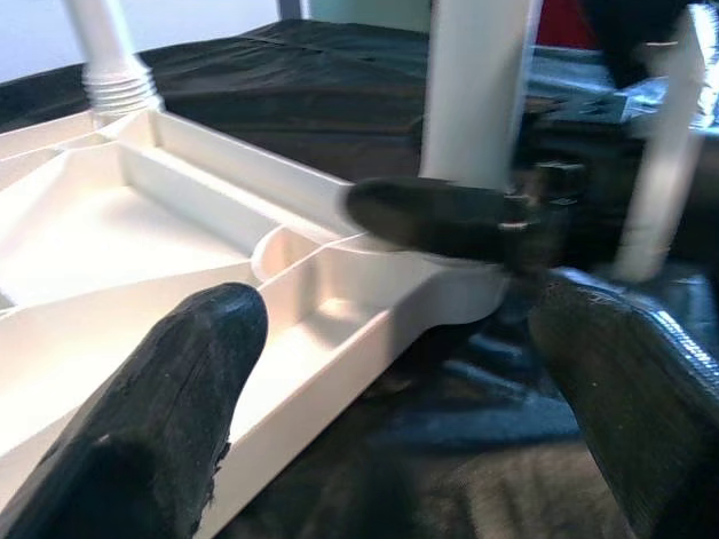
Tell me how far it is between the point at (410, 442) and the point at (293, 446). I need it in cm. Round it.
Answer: 4
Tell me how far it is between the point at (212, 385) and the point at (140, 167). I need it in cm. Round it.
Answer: 26
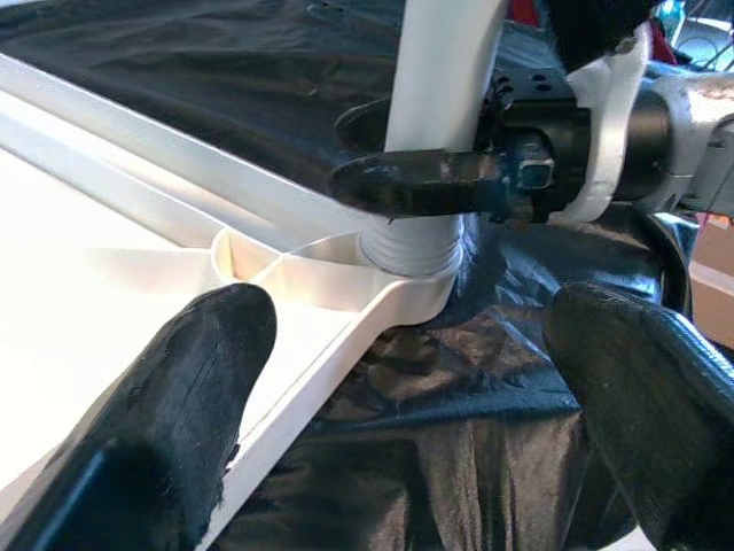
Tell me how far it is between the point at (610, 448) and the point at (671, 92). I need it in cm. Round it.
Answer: 17
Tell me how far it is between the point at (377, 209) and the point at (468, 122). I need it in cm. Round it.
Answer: 5
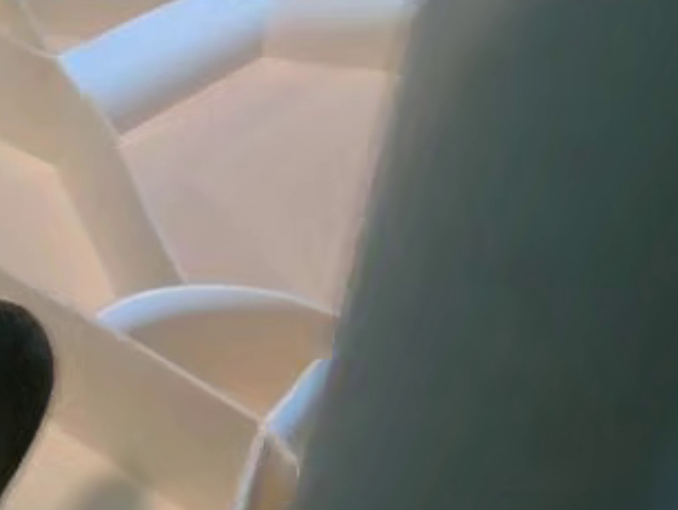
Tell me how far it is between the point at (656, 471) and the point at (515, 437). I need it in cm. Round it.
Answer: 1
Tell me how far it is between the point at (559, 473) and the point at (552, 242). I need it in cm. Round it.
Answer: 2
